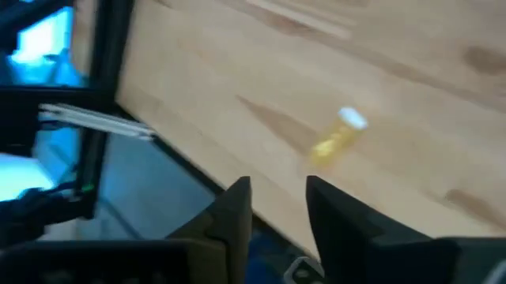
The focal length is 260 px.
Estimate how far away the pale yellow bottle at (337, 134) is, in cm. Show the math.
Actual size: about 7.1 cm
Endpoints: (313, 163), (358, 112)
Size in pixels = sqrt((358 - 313)^2 + (163 - 112)^2) = 68 px
Depth = focal length * actual size / size in pixels = 260 * 7.1 / 68 = 27.1 cm
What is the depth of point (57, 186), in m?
0.524
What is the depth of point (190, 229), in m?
0.063
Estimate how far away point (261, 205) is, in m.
0.324
